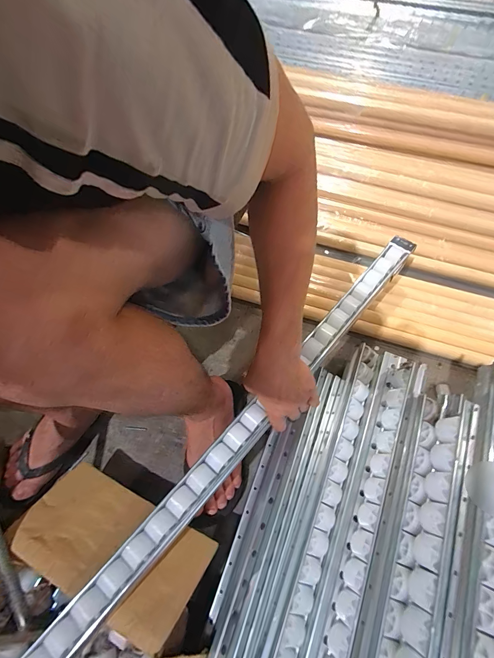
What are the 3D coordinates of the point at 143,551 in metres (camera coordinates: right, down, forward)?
(-0.125, 0.276, 0.354)

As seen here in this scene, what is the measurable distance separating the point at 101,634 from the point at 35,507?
205 millimetres

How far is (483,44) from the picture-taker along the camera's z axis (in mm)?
986

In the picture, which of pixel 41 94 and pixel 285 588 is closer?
pixel 41 94

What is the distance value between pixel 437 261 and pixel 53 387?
0.745 metres

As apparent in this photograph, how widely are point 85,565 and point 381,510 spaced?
40.5 cm

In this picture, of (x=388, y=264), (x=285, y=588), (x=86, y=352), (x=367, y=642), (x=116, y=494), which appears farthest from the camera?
(x=388, y=264)

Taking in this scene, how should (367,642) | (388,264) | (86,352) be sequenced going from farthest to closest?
(388,264) → (367,642) → (86,352)

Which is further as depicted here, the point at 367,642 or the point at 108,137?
the point at 367,642

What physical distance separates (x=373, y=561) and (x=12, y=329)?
0.435 m

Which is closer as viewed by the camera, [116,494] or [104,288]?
[104,288]

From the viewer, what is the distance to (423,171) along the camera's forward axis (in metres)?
0.667

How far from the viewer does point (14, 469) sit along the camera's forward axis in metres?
0.542

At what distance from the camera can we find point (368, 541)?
35.6 cm

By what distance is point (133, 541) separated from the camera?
36.0 centimetres

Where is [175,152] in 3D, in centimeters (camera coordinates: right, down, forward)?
(-3.6, -9.1, 17.4)

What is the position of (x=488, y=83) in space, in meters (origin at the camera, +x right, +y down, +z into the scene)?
(0.723, -0.716, 0.903)

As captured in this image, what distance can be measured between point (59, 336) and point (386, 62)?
1.286m

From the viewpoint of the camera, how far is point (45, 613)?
419 millimetres

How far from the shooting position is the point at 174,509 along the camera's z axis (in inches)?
14.73

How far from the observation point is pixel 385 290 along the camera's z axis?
65.0 cm

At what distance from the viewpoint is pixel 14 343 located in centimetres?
17.5

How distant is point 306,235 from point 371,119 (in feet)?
2.049
